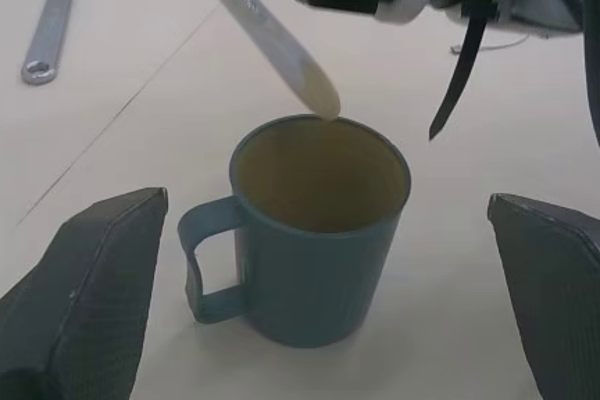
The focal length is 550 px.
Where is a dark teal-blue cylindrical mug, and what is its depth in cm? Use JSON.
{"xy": [325, 245], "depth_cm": 22.4}
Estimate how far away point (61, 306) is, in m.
0.063
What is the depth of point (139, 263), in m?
0.086
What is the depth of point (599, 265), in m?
0.069
